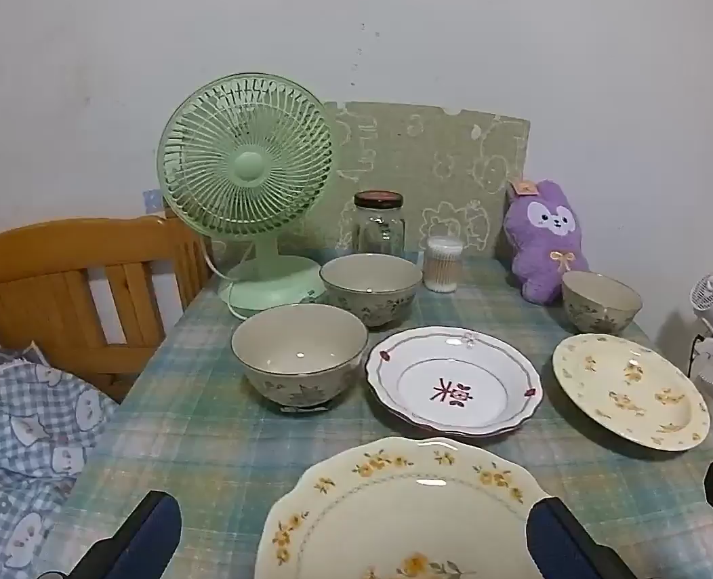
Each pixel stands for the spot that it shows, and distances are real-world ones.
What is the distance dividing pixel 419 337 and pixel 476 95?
44.8 centimetres

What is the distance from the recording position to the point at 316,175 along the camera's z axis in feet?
1.65

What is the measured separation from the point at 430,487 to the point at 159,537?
0.829 ft

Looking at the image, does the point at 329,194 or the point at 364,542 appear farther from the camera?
the point at 329,194

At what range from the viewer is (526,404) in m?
0.35

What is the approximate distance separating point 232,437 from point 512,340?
0.36m

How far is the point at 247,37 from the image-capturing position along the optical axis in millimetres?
596

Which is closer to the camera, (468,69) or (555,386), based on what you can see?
(555,386)

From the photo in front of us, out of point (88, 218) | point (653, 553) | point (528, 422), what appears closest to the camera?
point (653, 553)

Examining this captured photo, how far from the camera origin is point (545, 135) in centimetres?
65.6

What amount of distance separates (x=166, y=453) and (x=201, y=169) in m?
0.32

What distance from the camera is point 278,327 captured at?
1.376 ft

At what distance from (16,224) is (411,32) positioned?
884 mm

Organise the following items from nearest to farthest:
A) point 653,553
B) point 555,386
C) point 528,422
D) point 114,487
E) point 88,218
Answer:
point 653,553, point 114,487, point 528,422, point 555,386, point 88,218

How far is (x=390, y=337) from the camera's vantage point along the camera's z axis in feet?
1.48

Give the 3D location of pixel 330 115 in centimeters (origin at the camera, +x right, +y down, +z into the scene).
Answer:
(-4.2, -29.5, 65.8)

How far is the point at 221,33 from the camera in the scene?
0.59 meters

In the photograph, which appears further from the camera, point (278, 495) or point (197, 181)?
point (197, 181)

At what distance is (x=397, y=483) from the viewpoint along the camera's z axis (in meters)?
0.29

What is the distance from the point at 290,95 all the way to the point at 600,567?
0.50 meters

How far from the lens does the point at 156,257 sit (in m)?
0.73

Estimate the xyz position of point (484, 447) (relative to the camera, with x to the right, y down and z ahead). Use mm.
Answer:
(117, 138, 343)

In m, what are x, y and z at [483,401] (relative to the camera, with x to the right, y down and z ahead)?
(0.128, 0.108, 0.392)
